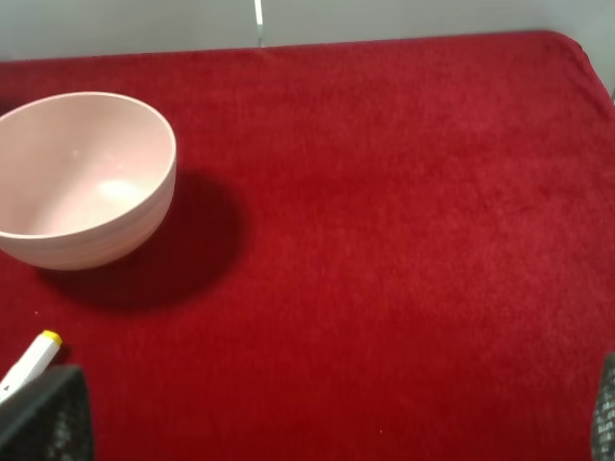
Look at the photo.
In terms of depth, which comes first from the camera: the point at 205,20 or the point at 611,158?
The point at 611,158 is the nearer one.
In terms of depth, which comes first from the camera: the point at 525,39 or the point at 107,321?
The point at 107,321 is the nearer one.
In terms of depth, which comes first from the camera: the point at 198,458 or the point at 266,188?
The point at 198,458 is the nearer one.
